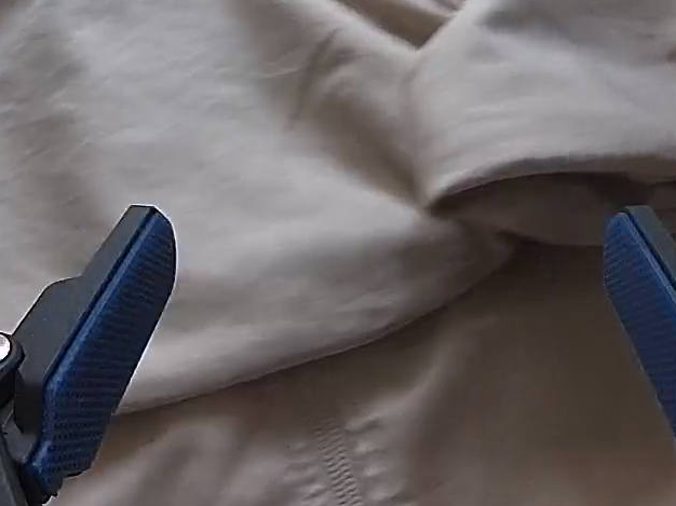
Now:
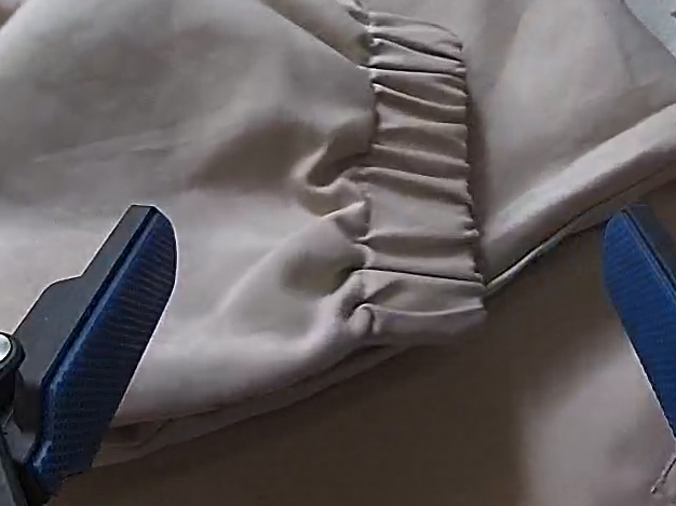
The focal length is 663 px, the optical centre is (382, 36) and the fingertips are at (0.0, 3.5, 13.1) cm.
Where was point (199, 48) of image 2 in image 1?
out of view
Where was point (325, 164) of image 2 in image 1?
out of view
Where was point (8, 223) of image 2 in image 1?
[571, 52]
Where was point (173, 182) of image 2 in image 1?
[657, 55]
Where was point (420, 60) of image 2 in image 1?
out of view
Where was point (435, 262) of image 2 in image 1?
out of view
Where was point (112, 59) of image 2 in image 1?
out of view
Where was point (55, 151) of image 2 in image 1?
[591, 17]
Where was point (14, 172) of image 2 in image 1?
[569, 22]
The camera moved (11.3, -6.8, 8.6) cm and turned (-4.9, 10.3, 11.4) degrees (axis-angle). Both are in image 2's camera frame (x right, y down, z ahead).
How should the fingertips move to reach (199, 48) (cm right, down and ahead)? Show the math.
Match in image 1: out of view, so can't triangulate
Depth by eye ≈ 18.9 cm
Right of the camera ≈ -5.4 cm
Down from the camera ≈ 0.3 cm
Offset = (right, down, depth) − fingertips = (-5.4, 0.3, 18.9) − (0.0, 3.5, 13.1) = (-5.4, -3.2, 5.8) cm
Between the fingers? no
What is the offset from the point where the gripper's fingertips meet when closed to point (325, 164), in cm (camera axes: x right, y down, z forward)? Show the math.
Match in image 1: out of view, so can't triangulate
Depth by eye ≈ 18.1 cm
Right of the camera = (x − centre x) × depth / focal length = (325 − 382) × 18.1 / 663 = -1.6 cm
Down from the camera = (y − centre y) × depth / focal length = (164 − 36) × 18.1 / 663 = 3.5 cm
Offset = (right, down, depth) − fingertips = (-1.6, 3.5, 18.1) − (0.0, 3.5, 13.1) = (-1.6, 0.0, 5.0) cm
Between the fingers? no
